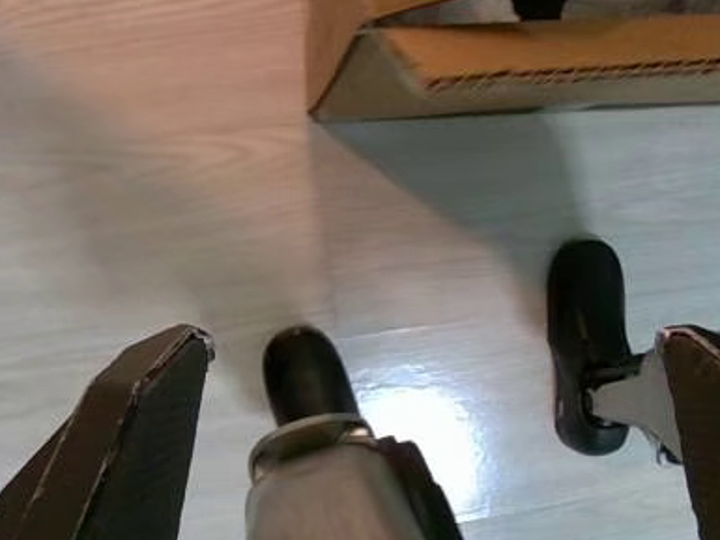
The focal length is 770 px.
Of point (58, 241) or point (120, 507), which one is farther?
point (58, 241)

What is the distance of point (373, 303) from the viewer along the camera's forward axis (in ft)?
2.094

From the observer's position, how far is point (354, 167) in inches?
25.26

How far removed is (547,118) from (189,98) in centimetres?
30.2

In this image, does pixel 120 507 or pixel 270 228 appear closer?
pixel 120 507

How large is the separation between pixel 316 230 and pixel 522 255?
184 millimetres

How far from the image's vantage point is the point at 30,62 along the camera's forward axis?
61.6 centimetres

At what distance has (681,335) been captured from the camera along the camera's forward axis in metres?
0.105

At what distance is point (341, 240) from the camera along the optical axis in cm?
64.1

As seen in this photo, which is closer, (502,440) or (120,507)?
(120,507)

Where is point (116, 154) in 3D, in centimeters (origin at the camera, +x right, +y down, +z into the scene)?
(-19.9, -9.5, 63.1)

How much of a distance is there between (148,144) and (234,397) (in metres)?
0.219

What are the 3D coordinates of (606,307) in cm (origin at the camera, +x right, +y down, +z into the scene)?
(20.5, 3.2, 62.2)

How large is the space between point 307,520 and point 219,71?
0.477 metres

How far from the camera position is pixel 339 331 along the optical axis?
0.636 meters

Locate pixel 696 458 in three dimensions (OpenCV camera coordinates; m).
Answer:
(0.045, 0.025, 0.099)

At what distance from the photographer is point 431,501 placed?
0.295 m

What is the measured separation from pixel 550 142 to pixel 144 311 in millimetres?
369

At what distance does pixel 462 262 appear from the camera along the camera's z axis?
65.8 cm

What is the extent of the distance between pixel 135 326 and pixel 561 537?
1.347 feet

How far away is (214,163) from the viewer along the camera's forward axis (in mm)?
629
